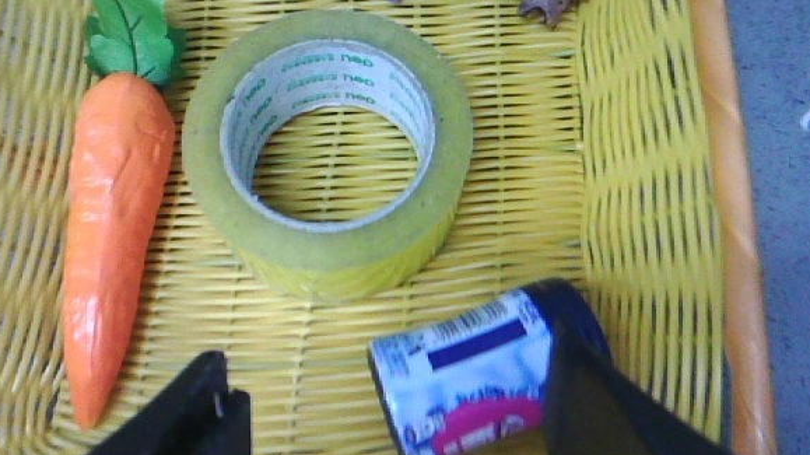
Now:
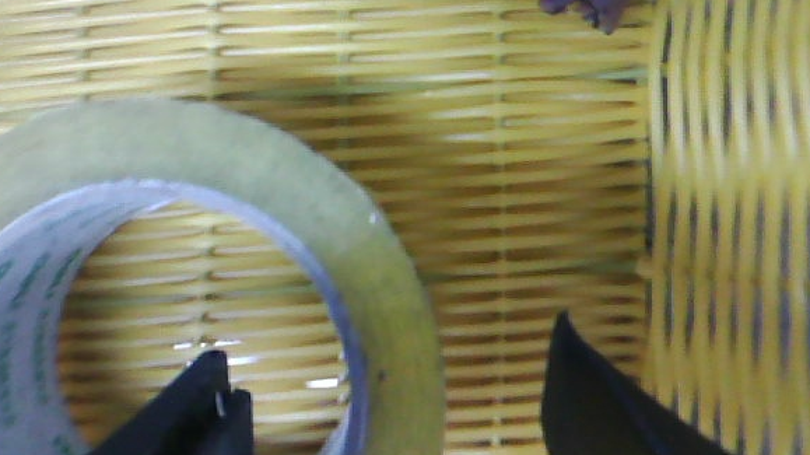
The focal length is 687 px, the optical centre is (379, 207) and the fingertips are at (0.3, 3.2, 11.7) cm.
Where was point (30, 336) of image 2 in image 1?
[248, 153]
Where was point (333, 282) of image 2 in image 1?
[420, 80]
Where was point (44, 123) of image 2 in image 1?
[292, 17]
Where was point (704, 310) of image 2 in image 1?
[609, 150]
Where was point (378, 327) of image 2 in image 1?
[440, 99]
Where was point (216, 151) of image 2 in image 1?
[368, 29]
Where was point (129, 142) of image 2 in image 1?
[330, 23]
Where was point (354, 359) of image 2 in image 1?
[429, 112]
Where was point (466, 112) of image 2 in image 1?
[481, 70]
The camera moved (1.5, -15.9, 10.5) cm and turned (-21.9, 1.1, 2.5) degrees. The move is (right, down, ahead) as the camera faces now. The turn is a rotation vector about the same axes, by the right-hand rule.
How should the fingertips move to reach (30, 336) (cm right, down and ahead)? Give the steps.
Match in image 1: (248, 153)
Lens distortion: small
Without the rotation = (248, 153) rotated by (21.9, -1.1, -2.5) degrees = (210, -128)
Disparity in y = -128 - 336 = -464 px
Pixels from centre = -128 - 207 = -335 px
Depth = (focal length × move down - pixels from centre × move ahead) / disparity = (687 × (-15.9) - (-335) × 10.5) / (-464) = (-10923.3 - (-3517.5)) / (-464) = -7405.8 / (-464) = 16.0 cm
Right of the camera = (x - centre x) × depth / focal length = (30 - 379) × 16.0 / 687 = -8.1 cm
Down from the camera = (y - centre y) × depth / focal length = (336 - 207) × 16.0 / 687 = 3.0 cm
From the fingertips = (right, down, depth) - fingertips = (-8.1, 3.0, 16.0) - (0.3, 3.2, 11.7) = (-8.4, -0.2, 4.3) cm
Between the fingers? no
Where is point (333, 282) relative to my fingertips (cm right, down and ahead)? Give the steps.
Match in image 1: (420, 80)
Lens distortion: small
Without the rotation = (420, 80) rotated by (21.9, -1.1, -2.5) degrees = (399, -230)
Disparity in y = -230 - 282 = -512 px
Pixels from centre = -230 - 207 = -437 px
Depth = (focal length × move down - pixels from centre × move ahead) / disparity = (687 × (-15.9) - (-437) × 10.5) / (-512) = (-10923.3 - (-4588.5)) / (-512) = -6334.8 / (-512) = 12.4 cm
Right of the camera = (x - centre x) × depth / focal length = (333 - 379) × 12.4 / 687 = -0.8 cm
Down from the camera = (y - centre y) × depth / focal length = (282 - 207) × 12.4 / 687 = 1.4 cm
From the fingertips = (right, down, depth) - fingertips = (-0.8, 1.4, 12.4) - (0.3, 3.2, 11.7) = (-1.1, -1.8, 0.7) cm
Between the fingers? maybe
